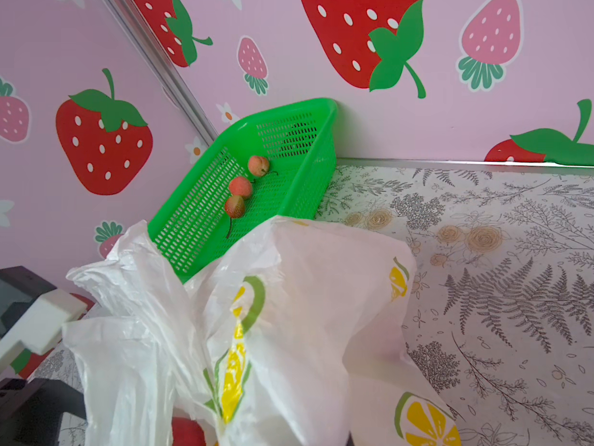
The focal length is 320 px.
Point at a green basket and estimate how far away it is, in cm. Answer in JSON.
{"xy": [285, 133], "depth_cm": 63.0}
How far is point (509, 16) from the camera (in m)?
0.349
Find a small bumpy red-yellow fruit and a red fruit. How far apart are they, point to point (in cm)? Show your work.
Small bumpy red-yellow fruit: at (259, 165), depth ≈ 65.2 cm
Red fruit: at (102, 129), depth ≈ 64.9 cm
Difference across the image ≈ 32.2 cm
Depth difference = 65.2 − 64.9 = 0.3 cm
Total distance = √(difference across the image² + depth difference²) = √(32.2² + 0.3²) = 32.2 cm
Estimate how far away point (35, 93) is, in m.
0.565
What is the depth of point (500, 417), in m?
0.272
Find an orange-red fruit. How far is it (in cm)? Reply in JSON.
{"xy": [233, 205], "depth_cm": 59.2}
